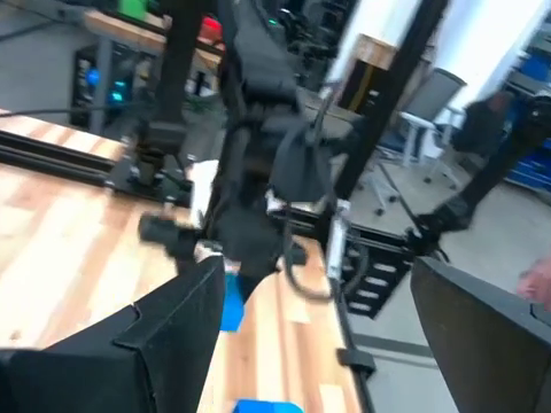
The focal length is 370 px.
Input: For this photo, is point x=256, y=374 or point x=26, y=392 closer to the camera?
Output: point x=26, y=392
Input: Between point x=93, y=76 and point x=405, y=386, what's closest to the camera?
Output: point x=405, y=386
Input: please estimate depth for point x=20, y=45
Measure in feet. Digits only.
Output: 11.0
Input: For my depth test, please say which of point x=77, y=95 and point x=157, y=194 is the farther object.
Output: point x=77, y=95
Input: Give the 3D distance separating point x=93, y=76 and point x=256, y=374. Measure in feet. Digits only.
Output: 8.0
